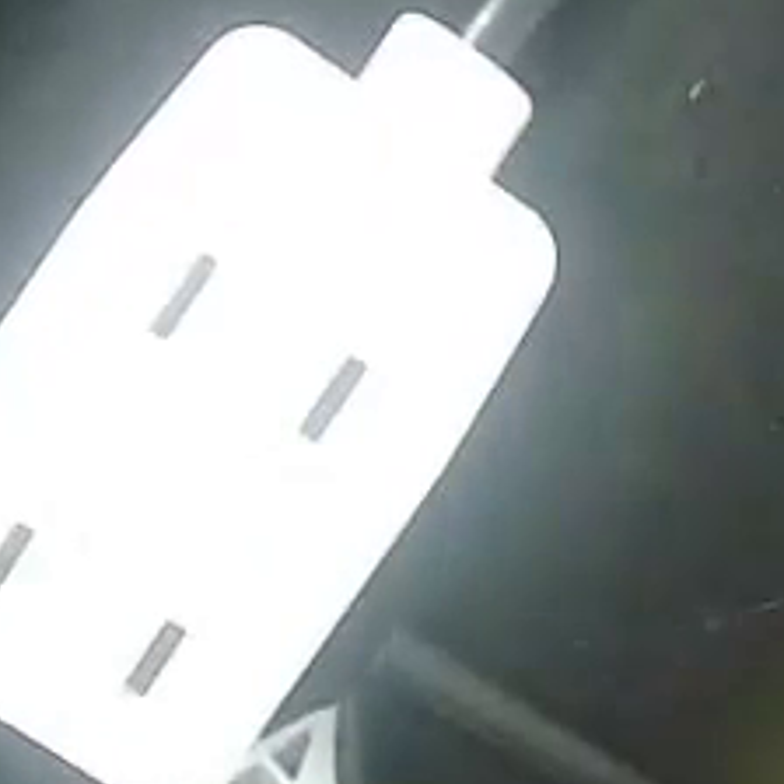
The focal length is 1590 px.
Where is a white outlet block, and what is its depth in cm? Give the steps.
Pixel: (194, 505)
Opposite edges: (2, 718), (464, 42)
Size in the image = √((464 - 2)² + (718 - 42)²) = 819 px
True size ≈ 5.8 cm
Depth = focal length × true size / size in the image = 1590 × 5.8 / 819 = 11.3 cm
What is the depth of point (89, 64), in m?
0.125
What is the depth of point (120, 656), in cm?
10.9
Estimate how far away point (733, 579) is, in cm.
13.6
